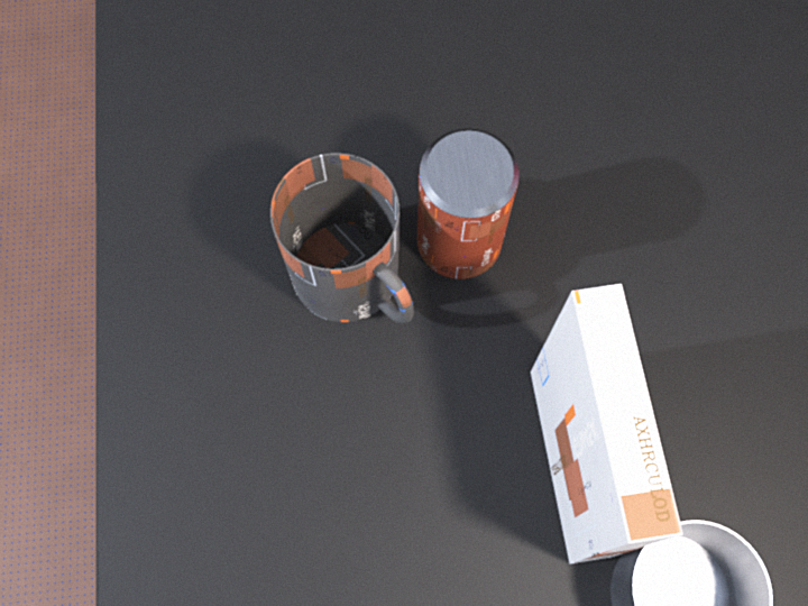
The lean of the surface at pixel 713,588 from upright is 90 deg.
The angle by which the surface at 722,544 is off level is 89 deg.
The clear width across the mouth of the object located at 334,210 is 3.3 inches.
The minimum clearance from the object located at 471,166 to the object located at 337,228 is 0.7 inches.
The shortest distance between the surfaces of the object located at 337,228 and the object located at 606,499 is 3.6 inches.
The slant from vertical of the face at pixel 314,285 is 1 deg.
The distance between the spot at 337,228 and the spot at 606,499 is 12.5 inches.
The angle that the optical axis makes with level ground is 71 deg.
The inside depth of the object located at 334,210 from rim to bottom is 4.3 inches.
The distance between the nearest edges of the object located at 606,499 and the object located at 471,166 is 3.3 inches.
